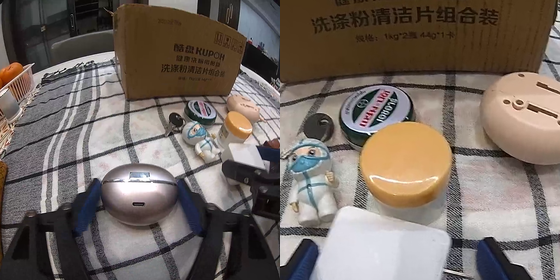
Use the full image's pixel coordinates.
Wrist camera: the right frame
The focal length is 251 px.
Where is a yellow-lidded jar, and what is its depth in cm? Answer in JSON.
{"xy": [405, 167], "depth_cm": 10.2}
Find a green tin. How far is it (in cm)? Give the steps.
Position in the image: (378, 115)
Edge pixels: (341, 128), (408, 94)
Apparent size = sqrt((408 - 341)**2 + (128 - 94)**2) = 75 px
Actual size ~ 4.8 cm
Depth = focal length * actual size / apparent size = 251 * 4.8 / 75 = 16.1 cm
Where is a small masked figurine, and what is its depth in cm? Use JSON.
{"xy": [311, 179], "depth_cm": 12.9}
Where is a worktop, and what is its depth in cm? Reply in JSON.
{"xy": [515, 207], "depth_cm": 12.7}
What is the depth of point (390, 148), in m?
0.108
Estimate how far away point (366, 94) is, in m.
0.158
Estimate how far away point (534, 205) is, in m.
0.126
